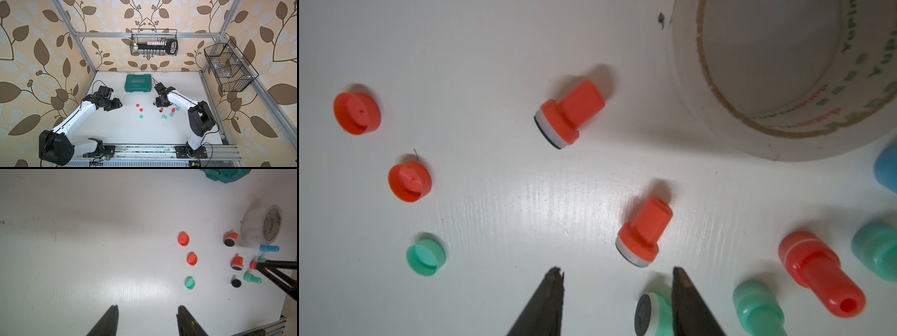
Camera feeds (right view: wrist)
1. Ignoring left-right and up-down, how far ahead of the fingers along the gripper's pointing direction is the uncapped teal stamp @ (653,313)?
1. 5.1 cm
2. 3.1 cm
2. 3.1 cm
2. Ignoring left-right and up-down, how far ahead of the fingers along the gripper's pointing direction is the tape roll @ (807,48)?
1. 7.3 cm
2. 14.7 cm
1. 7.3 cm
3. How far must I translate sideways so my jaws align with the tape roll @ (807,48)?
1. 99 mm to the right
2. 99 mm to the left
1. 99 mm to the right
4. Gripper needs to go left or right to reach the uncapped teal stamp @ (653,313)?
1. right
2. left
1. right
